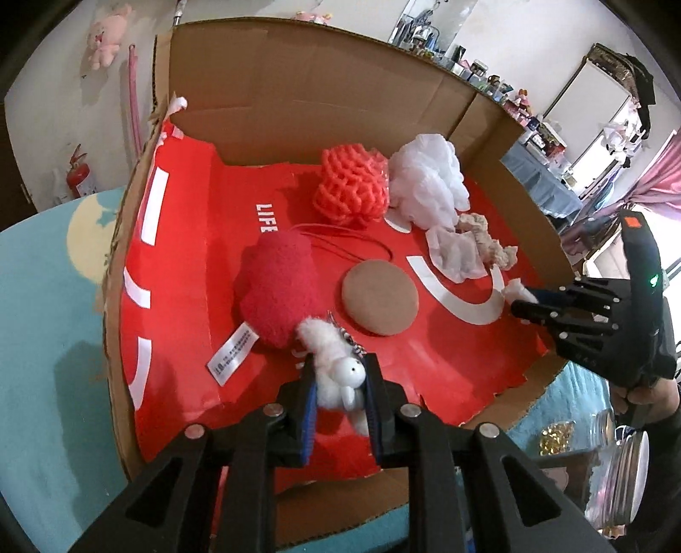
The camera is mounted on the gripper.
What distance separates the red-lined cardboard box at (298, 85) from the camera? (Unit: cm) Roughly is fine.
In camera coordinates, the red-lined cardboard box at (298, 85) has a depth of 15 centimeters.
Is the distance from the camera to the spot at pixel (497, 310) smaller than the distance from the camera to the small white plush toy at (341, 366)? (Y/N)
N.
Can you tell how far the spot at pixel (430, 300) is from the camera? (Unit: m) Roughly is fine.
Relative to the camera, the spot at pixel (430, 300) sits at a depth of 0.19 meters.
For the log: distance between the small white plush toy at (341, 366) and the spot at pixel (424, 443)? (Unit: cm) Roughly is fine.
Measured point to point, the small white plush toy at (341, 366) and the spot at pixel (424, 443) are 5 centimeters apart.
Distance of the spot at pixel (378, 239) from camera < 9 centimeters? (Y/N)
N.
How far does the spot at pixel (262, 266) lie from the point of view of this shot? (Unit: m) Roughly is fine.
Measured from the camera, the spot at pixel (262, 266) is 0.13 meters away.
